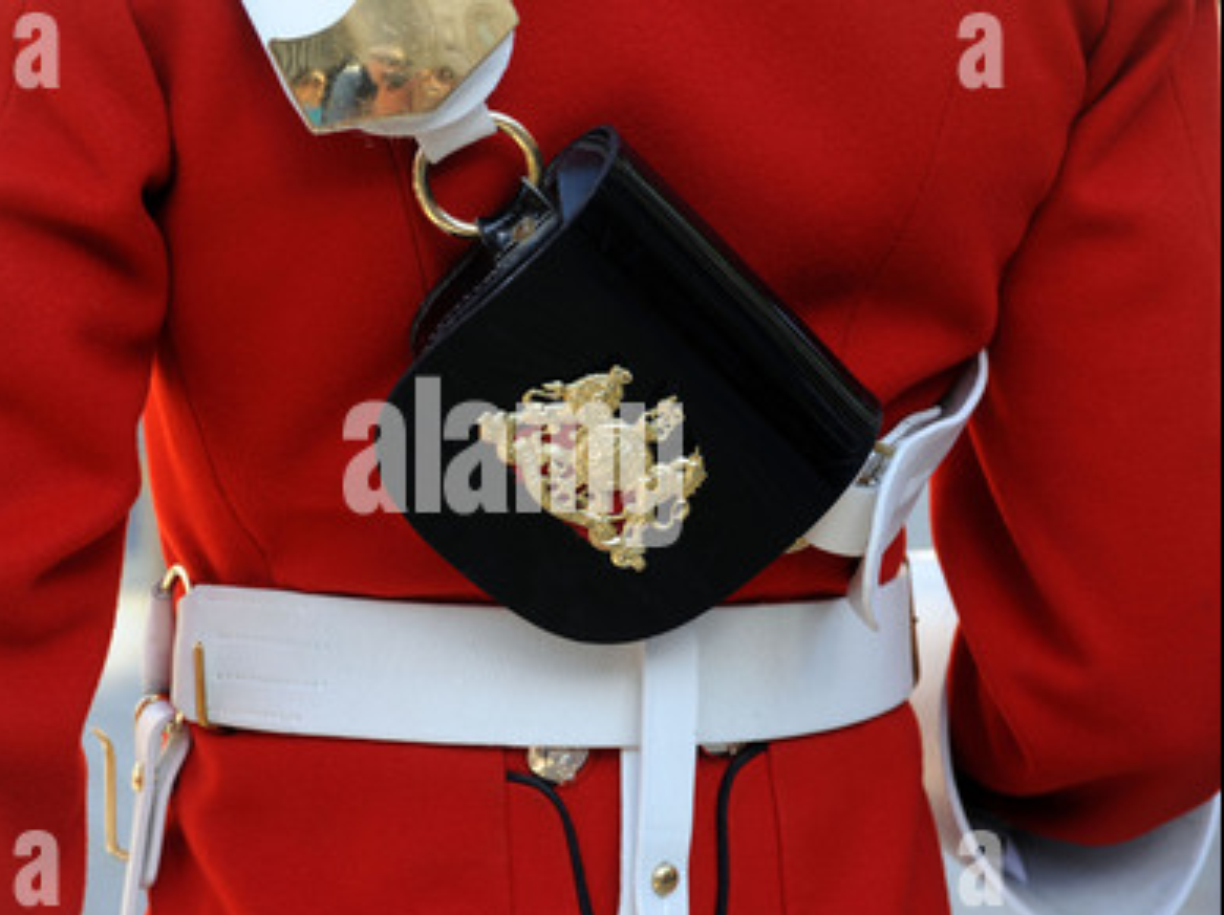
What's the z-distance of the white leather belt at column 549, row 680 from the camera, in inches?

51.5 inches

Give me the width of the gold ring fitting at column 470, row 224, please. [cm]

5.3 centimeters

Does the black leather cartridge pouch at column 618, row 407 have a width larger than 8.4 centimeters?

Yes

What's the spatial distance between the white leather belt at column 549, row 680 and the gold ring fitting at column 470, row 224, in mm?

205 millimeters

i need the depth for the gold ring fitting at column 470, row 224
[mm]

1232 millimeters

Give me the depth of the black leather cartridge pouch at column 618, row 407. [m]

1.238 meters

